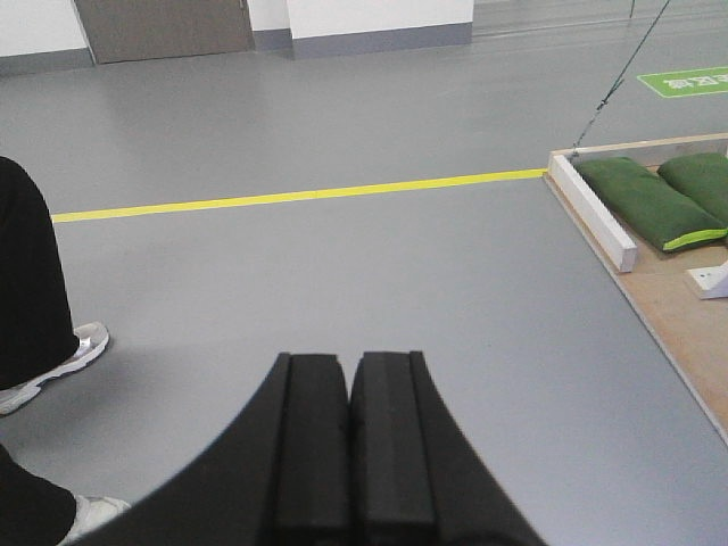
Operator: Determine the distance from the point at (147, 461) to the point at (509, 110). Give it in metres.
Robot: Around 1.87 meters, point to point.
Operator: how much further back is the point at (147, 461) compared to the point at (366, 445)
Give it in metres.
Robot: The point at (147, 461) sits 1.01 meters further back.
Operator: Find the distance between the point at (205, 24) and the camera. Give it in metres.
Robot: About 3.19 meters from the camera.
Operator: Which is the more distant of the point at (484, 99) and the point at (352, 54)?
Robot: The point at (352, 54) is the more distant one.
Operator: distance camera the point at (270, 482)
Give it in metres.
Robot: The camera is 0.09 meters from the point at (270, 482).
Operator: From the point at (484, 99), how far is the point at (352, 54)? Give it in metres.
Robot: Around 0.95 meters, point to point.
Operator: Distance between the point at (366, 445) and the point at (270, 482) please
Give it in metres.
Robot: Close to 0.02 meters.
